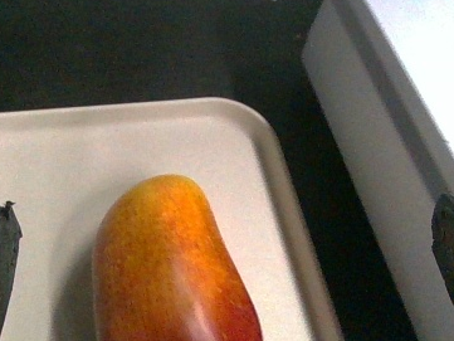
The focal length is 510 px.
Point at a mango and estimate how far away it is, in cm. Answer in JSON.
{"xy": [176, 297], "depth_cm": 17.2}
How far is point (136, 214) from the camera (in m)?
0.199
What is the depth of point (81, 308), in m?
0.217
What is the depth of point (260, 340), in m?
0.179
